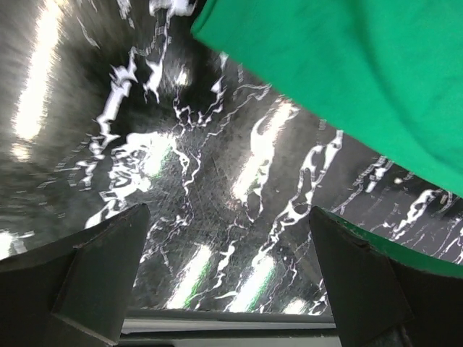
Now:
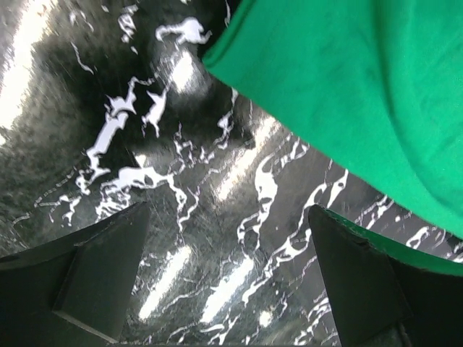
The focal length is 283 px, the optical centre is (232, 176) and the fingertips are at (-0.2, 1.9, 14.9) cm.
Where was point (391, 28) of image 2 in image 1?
out of view
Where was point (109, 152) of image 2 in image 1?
[117, 119]
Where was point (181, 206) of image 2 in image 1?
[185, 169]
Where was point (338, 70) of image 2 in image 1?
[316, 29]
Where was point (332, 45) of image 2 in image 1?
[307, 5]
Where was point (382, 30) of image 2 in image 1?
out of view
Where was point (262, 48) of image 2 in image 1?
[242, 13]
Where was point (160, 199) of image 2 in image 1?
[166, 162]
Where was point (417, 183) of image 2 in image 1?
[410, 138]
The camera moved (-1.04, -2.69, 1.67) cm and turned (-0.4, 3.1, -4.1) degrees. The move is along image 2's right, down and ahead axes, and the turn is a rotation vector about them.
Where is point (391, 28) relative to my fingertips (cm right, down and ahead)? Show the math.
Same point in image 1: out of view, so can't triangulate
Depth ≈ 13.9 cm
Right of the camera ≈ 7.9 cm
Down from the camera ≈ -7.4 cm
From the fingertips = (right, down, depth) - fingertips = (7.9, -7.4, 13.9) - (-0.2, 1.9, 14.9) = (8.1, -9.3, -1.0) cm
If I closed now, would that point be between the fingertips? no
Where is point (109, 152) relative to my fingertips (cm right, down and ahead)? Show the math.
Same point in image 1: (117, 119)
Lens distortion: small
Without the rotation = (117, 119) rotated by (0.4, -3.1, 4.1) degrees = (103, 107)
Disparity in y = 107 - 152 = -45 px
Pixels from centre = 107 - 176 = -69 px
Depth = (focal length * move down - pixels from centre * move ahead) / disparity = (283 * (-2.69) - (-69) * 1.67) / (-45) = (-761.27 - (-115.23)) / (-45) = -646.04 / (-45) = 14.4 cm
Right of the camera = (x - centre x) * depth / focal length = (109 - 232) * 14.4 / 283 = -6.3 cm
Down from the camera = (y - centre y) * depth / focal length = (152 - 176) * 14.4 / 283 = -1.2 cm
From the fingertips = (right, down, depth) - fingertips = (-6.3, -1.2, 14.4) - (-0.2, 1.9, 14.9) = (-6.1, -3.1, -0.5) cm
If I closed now, would that point be between the fingertips? no
